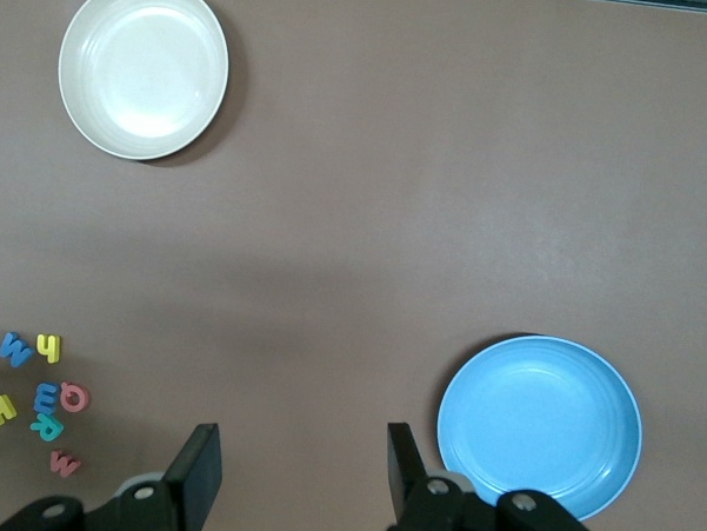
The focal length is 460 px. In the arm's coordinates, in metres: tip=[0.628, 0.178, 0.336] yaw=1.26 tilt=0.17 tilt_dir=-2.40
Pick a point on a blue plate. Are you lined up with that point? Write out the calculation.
Blue plate: pixel (538, 415)
Spot straight below the gripper: (367, 319)
Error right in the image ≈ 0.178 m
Error up in the image ≈ -0.099 m
Image right, in the arm's axes = (cos(yaw), sin(yaw)) = (cos(1.26), sin(1.26)) = (0.306, 0.952)
Image up, in the arm's axes = (-sin(yaw), cos(yaw)) = (-0.952, 0.306)
Move = error right × image right + error up × image up = 0.178 × (0.306, 0.952) + (-0.099) × (-0.952, 0.306) = (0.149, 0.139) m
Target = tip + move = (0.628, 0.178) + (0.149, 0.139) = (0.777, 0.317) m
Distance to move = √(0.149² + 0.139²) = 0.204 m
Lined up (within 0.02 m)? 0.204 ≥ 0.02, so no
